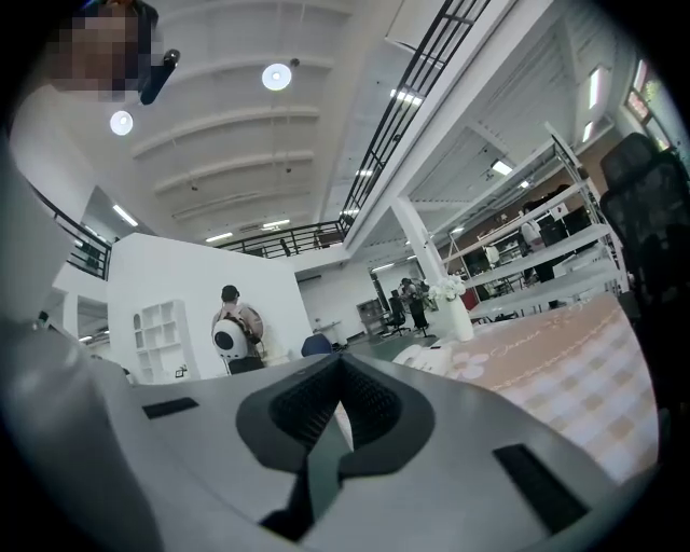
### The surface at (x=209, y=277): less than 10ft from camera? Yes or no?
yes

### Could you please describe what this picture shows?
A wide-angle view past a grey and black gripper shows a large, white-walled indoor workspace with a checked tablecloth, a vase of flowers, shelving, an upper railing and several people.

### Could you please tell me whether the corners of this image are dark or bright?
The corners are dark, as the wide, fisheye-like view fades to black there.

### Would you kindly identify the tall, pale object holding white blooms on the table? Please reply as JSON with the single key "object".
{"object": "vase"}

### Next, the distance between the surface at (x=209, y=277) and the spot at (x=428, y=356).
9.7ft

